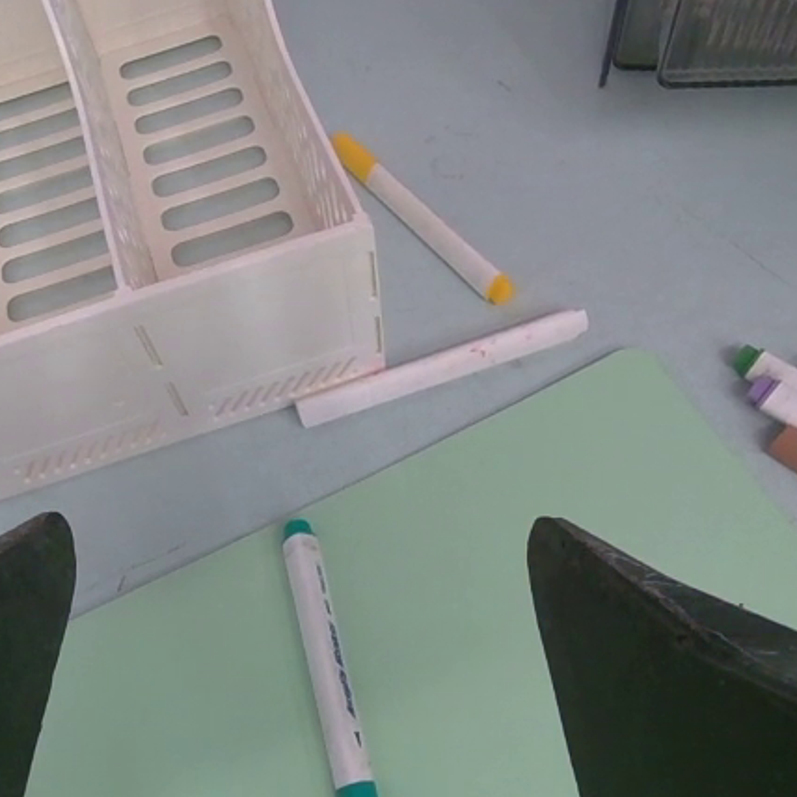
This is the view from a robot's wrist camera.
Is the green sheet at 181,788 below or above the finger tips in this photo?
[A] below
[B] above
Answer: [A]
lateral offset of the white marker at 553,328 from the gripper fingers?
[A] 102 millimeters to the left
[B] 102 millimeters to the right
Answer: [B]
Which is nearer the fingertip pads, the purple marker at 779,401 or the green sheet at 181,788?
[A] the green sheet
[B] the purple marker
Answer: [A]
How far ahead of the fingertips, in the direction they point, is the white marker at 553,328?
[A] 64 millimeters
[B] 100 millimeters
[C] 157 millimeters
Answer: [C]
